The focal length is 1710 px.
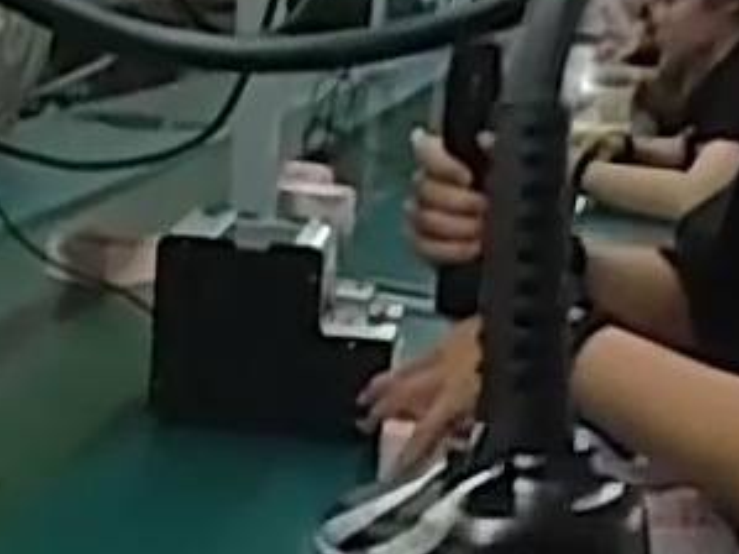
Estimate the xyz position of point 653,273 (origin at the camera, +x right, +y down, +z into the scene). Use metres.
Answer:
(0.216, -0.002, 1.321)

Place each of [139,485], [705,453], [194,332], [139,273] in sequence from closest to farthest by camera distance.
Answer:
[705,453] < [139,485] < [194,332] < [139,273]

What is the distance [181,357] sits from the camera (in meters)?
1.249

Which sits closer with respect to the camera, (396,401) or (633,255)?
(396,401)

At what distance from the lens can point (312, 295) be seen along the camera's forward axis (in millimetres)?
1262

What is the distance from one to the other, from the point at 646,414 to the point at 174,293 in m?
0.389

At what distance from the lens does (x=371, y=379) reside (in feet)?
4.088

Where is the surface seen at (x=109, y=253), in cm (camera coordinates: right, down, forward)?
(-26.7, -2.4, 175.0)

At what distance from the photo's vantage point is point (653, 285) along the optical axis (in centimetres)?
132.1

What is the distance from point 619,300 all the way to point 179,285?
327mm

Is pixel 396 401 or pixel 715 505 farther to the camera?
pixel 396 401

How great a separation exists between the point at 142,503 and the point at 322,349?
0.210m

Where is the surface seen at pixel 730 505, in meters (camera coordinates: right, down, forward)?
(0.223, 0.142, 1.070)

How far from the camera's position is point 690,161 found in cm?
256.1

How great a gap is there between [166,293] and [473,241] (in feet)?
0.745

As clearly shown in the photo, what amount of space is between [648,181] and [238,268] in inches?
50.49

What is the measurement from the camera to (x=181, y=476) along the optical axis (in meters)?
1.116

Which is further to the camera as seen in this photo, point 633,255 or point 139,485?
point 633,255

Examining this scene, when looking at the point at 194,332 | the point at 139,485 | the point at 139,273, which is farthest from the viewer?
the point at 139,273

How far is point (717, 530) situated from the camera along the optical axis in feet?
3.523

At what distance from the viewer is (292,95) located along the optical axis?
286.2 cm

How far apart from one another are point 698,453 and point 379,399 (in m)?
0.266

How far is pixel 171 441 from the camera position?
1.151 metres
